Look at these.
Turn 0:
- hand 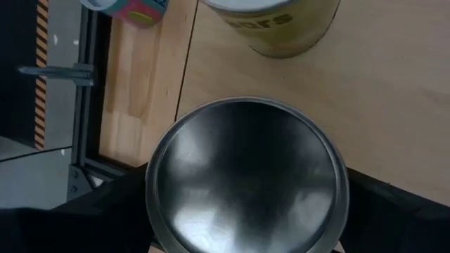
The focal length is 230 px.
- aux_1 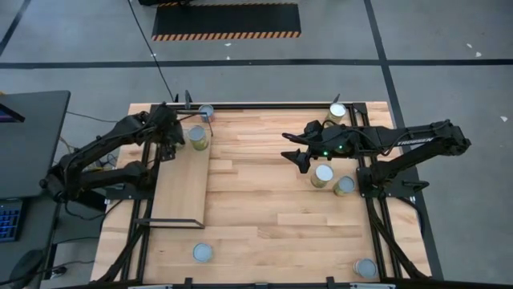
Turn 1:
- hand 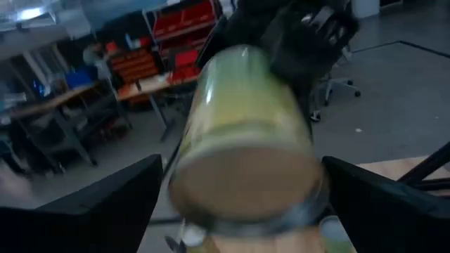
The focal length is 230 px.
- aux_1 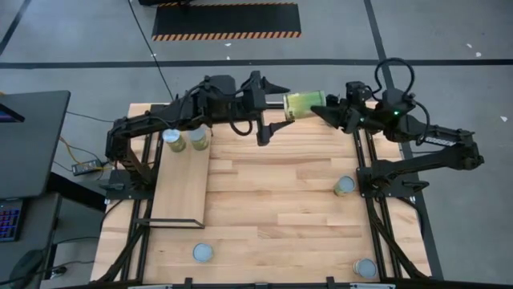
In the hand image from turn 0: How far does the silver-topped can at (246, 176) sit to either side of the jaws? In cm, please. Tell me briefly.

Something like 0.2 centimeters left.

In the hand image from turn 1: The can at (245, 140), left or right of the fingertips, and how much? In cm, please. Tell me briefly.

0.3 centimeters left.

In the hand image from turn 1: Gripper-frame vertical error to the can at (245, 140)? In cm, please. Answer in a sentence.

You need 2.2 centimeters up.

